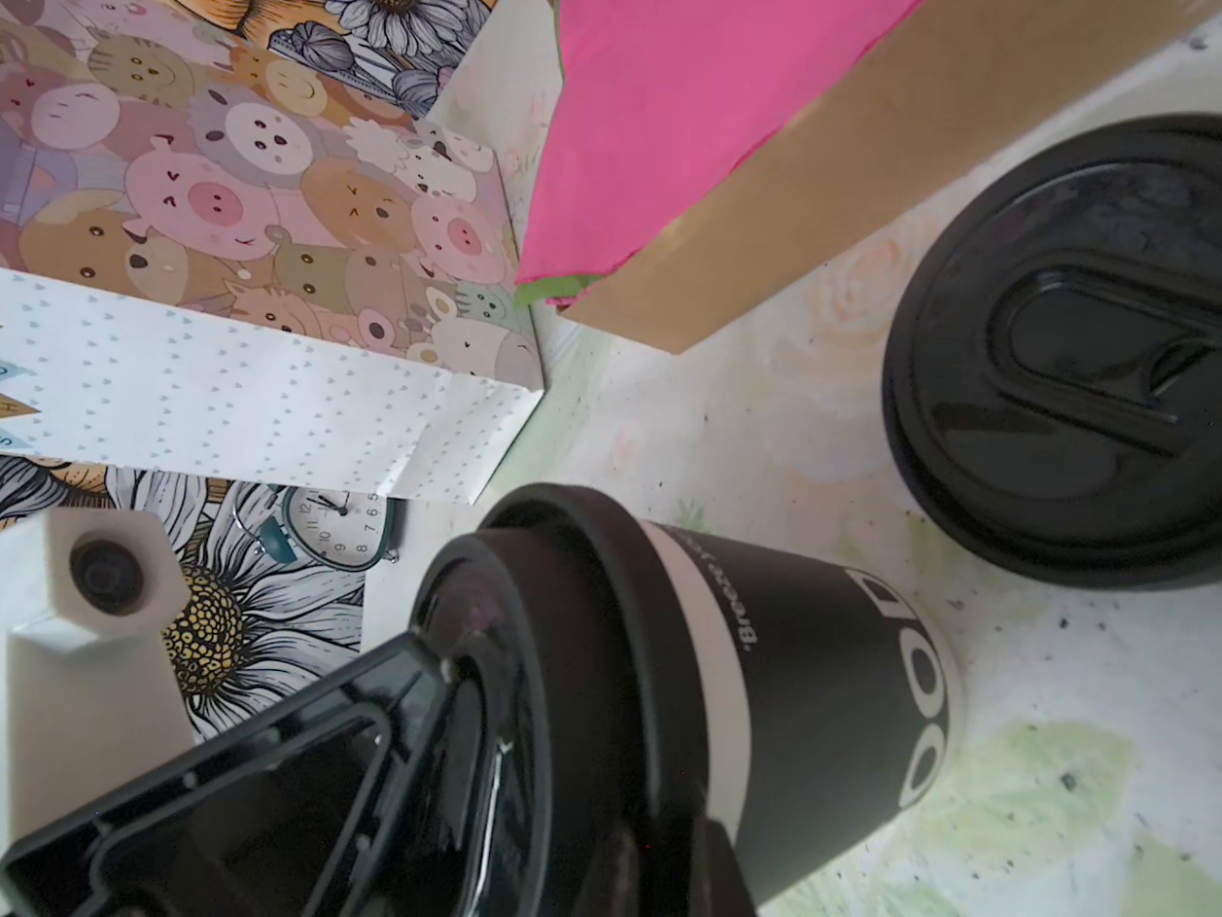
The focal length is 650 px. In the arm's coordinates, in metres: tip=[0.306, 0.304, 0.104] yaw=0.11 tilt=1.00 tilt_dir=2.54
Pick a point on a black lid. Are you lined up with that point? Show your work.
Black lid: pixel (556, 723)
Spot straight below the gripper: (777, 809)
Error right in the image ≈ -0.006 m
Error up in the image ≈ 0.018 m
Image right, in the arm's axes = (cos(yaw), sin(yaw)) = (cos(0.11), sin(0.11)) = (0.994, 0.110)
Image up, in the arm's axes = (-sin(yaw), cos(yaw)) = (-0.110, 0.994)
Move = error right × image right + error up × image up = -0.006 × (0.994, 0.110) + 0.018 × (-0.110, 0.994) = (-0.008, 0.017) m
Goal = tip + move = (0.306, 0.304) + (-0.008, 0.017) = (0.298, 0.321) m
Distance to move = √((-0.008)² + 0.017²) = 0.019 m
Lined up (within 0.02 m)? 0.019 < 0.02, so yes
